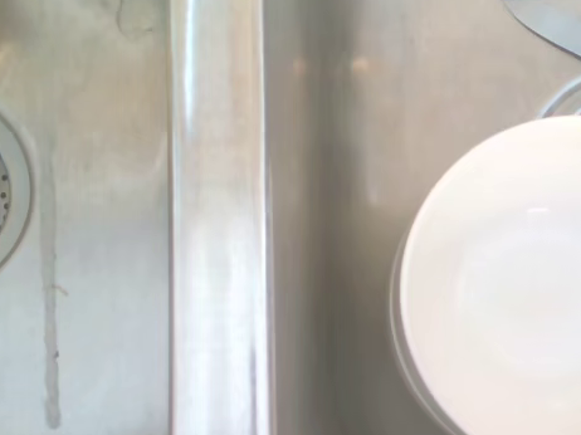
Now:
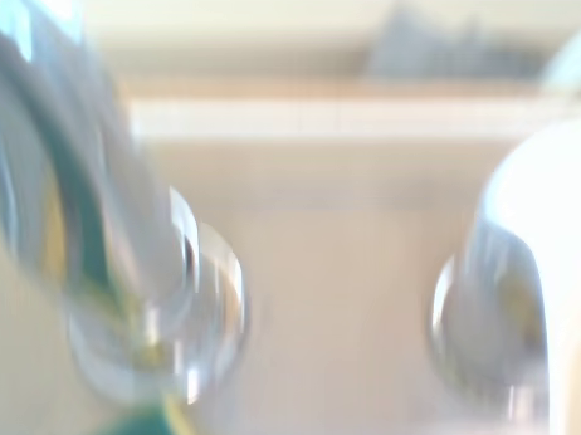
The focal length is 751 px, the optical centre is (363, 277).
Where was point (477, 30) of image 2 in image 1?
out of view
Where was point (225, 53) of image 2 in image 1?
out of view
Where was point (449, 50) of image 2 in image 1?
out of view
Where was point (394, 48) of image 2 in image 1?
out of view
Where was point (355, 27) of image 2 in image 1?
out of view
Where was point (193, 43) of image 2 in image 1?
out of view
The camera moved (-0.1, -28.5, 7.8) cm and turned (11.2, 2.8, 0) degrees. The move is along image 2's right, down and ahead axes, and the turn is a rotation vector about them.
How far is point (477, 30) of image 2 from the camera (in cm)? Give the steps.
Same point in image 1: out of view, so can't triangulate
Depth by eye ≈ 35.7 cm
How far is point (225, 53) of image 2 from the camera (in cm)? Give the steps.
Same point in image 1: out of view, so can't triangulate
Depth by eye ≈ 35.1 cm
